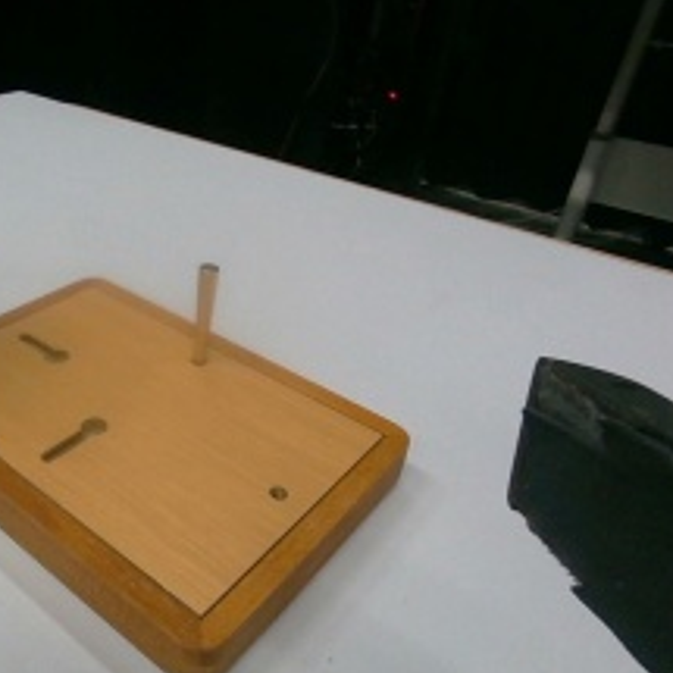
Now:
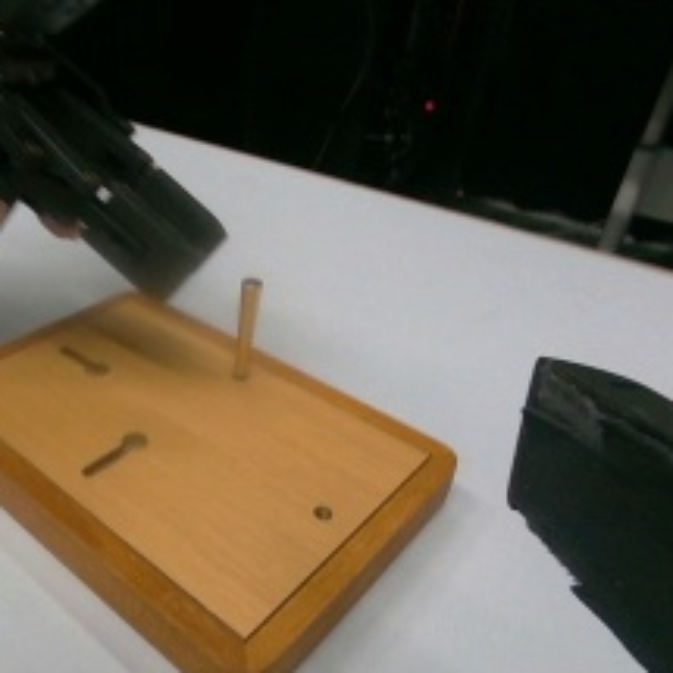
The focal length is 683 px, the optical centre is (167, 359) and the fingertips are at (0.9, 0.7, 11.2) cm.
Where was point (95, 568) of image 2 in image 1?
[53, 550]
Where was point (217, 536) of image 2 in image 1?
[174, 518]
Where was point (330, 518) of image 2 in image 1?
[285, 498]
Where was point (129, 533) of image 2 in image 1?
[88, 516]
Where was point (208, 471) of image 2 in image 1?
[166, 454]
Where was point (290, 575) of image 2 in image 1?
[245, 553]
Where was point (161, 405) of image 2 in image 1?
[120, 390]
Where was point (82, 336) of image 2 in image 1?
[42, 323]
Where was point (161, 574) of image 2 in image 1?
[118, 555]
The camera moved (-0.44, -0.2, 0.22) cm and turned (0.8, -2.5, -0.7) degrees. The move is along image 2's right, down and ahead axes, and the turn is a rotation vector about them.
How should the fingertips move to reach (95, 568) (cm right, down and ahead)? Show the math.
Match in image 1: (53, 550)
Lens distortion: small
Without the rotation = (53, 550) rotated by (-0.8, 2.5, 0.7) degrees = (81, 558)
Parallax in x = 81 - 95 = -14 px
Pixels from centre = 81 - 167 = -86 px
Depth = (focal length * move right - pixels from centre * move ahead) / parallax = (683 * (-0.44) - (-86) * 0.22) / (-14) = (-300.52 - (-18.92)) / (-14) = -281.6 / (-14) = 20.1 cm
Right of the camera = (x - centre x) * depth / focal length = (95 - 167) * 20.1 / 683 = -2.1 cm
Down from the camera = (y - centre y) * depth / focal length = (568 - 359) * 20.1 / 683 = 6.2 cm
Offset = (right, down, depth) - fingertips = (-2.1, 6.2, 20.1) - (0.9, 0.7, 11.2) = (-3.0, 5.5, 8.9) cm
If I closed now, would that point be between the fingertips? no
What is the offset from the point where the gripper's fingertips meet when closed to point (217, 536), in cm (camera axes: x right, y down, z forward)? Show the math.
Match in image 1: (174, 518)
Lens distortion: small
Without the rotation = (174, 518) rotated by (-0.8, 2.5, 0.7) degrees = (202, 529)
Parallax in x = 202 - 217 = -15 px
Pixels from centre = 202 - 167 = 35 px
Depth = (focal length * move right - pixels from centre * move ahead) / parallax = (683 * (-0.44) - 35 * 0.22) / (-15) = (-300.52 - 7.7) / (-15) = -308.22 / (-15) = 20.5 cm
Right of the camera = (x - centre x) * depth / focal length = (217 - 167) * 20.5 / 683 = 1.5 cm
Down from the camera = (y - centre y) * depth / focal length = (536 - 359) * 20.5 / 683 = 5.3 cm
Offset = (right, down, depth) - fingertips = (1.5, 5.3, 20.5) - (0.9, 0.7, 11.2) = (0.6, 4.6, 9.3) cm
If I closed now, would that point be between the fingertips? no
